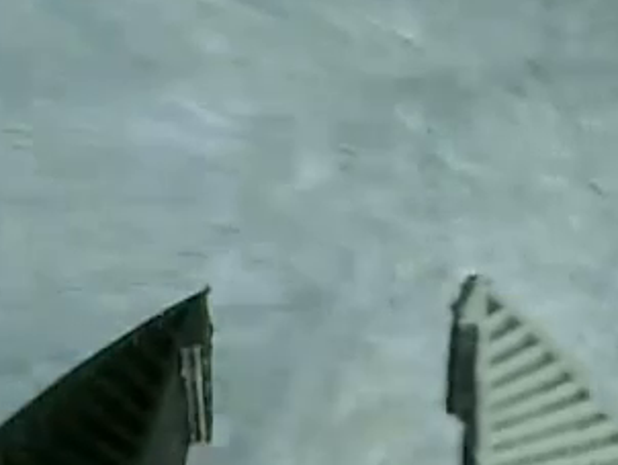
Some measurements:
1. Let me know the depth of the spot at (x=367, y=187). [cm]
17.4 cm
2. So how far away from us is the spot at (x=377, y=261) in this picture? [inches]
7.1 in
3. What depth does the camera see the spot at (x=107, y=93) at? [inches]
6.5 in
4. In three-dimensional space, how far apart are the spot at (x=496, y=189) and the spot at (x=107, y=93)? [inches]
2.9 in
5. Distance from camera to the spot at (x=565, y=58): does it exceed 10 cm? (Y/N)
Y
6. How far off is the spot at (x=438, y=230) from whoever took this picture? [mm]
178 mm
